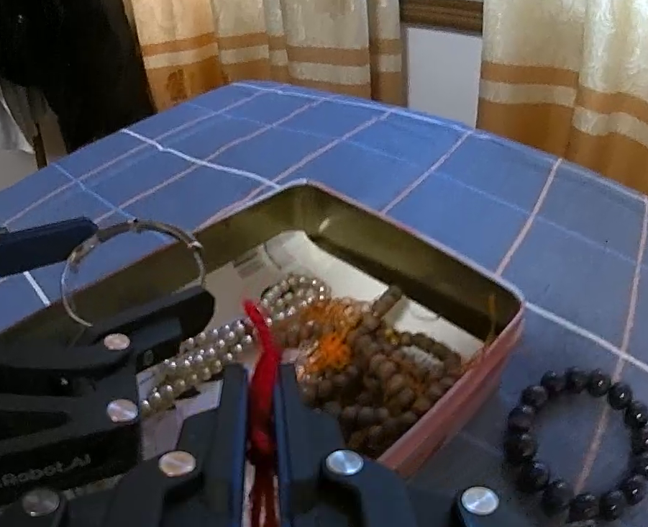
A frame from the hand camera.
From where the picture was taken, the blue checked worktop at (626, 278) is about 243 millimeters away.
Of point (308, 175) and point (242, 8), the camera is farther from point (242, 8).
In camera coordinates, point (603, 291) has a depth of 236 millimeters.
